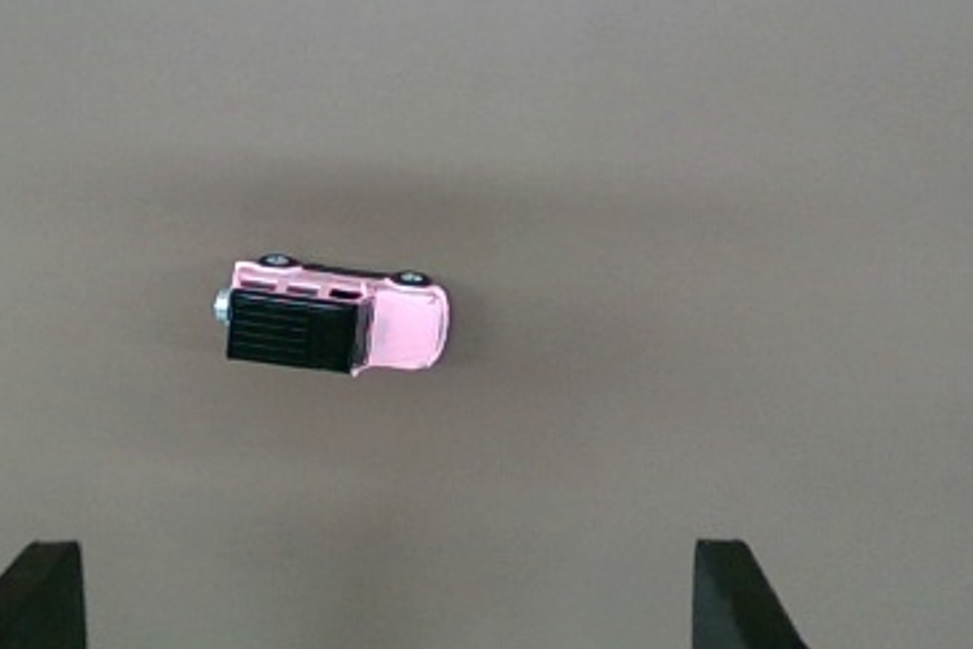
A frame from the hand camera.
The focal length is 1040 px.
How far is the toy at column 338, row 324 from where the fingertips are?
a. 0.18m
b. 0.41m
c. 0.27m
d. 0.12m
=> b.
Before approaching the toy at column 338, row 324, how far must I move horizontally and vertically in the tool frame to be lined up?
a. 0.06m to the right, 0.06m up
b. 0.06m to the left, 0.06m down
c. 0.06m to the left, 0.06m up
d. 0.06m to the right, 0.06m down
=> b.
